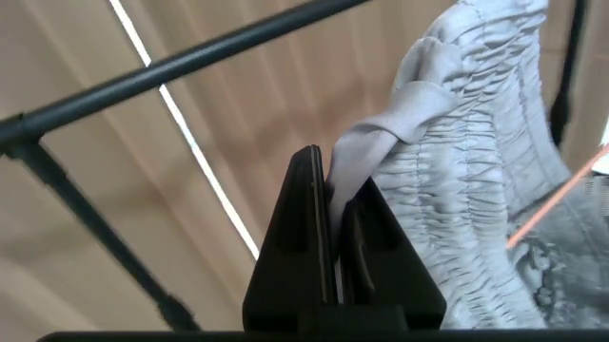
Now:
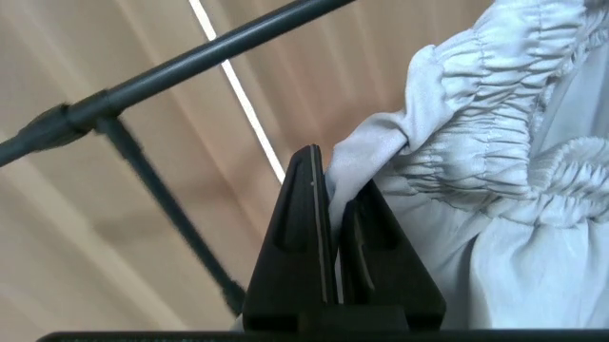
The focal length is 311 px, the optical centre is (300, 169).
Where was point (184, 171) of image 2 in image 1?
[108, 181]
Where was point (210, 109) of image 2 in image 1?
[139, 119]
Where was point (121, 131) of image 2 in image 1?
[41, 156]
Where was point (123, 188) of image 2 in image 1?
[35, 202]
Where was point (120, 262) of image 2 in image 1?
[31, 282]
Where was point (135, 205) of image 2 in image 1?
[51, 219]
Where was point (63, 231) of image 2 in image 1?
out of view
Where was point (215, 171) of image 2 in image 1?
[144, 181]
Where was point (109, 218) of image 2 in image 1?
[17, 234]
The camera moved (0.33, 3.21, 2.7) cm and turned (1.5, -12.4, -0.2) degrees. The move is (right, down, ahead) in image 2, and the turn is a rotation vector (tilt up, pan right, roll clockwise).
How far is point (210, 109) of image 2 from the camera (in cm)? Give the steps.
Match in image 1: (139, 119)
Lens distortion: small
With the camera's turn undone = (139, 119) rotated by (-1.5, 12.4, 0.2) degrees = (217, 131)
Parallax in y = 131 − 109 = 22 px
Pixels from centre = 131 − 169 = -38 px
Depth = (focal length × move down − pixels from centre × move ahead) ÷ parallax = (311 × 3.21 − (-38) × 2.7) ÷ 22 = (998.31 − (-102.6)) ÷ 22 = 1100.91 ÷ 22 = 50.0 cm
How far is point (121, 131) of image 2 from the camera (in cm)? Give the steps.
Match in image 1: (41, 156)
Lens distortion: small
With the camera's turn undone = (41, 156) rotated by (-1.5, 12.4, 0.2) degrees = (139, 165)
Parallax in y = 165 − 131 = 34 px
Pixels from centre = 165 − 169 = -4 px
Depth = (focal length × move down − pixels from centre × move ahead) ÷ parallax = (311 × 3.21 − (-4) × 2.7) ÷ 34 = (998.31 − (-10.8)) ÷ 34 = 1009.11 ÷ 34 = 29.7 cm
